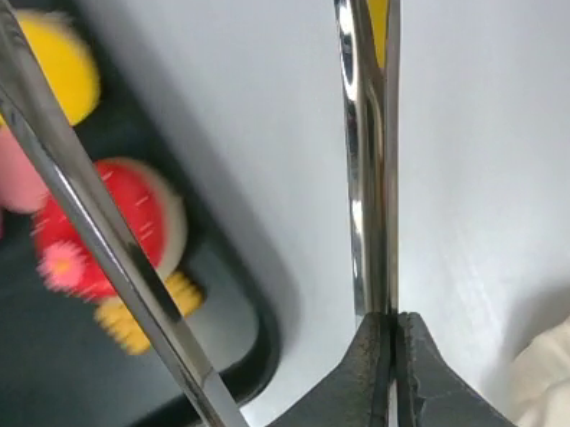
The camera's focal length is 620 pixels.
[INFO] more distant of the spot at 448,420 / the spot at 39,226: The spot at 39,226
[INFO] more distant of the spot at 428,413 / the spot at 459,15: The spot at 459,15
[INFO] more distant of the spot at 25,322 / the spot at 549,248: The spot at 25,322
[INFO] the spot at 294,342 camera depth: 32.8 cm
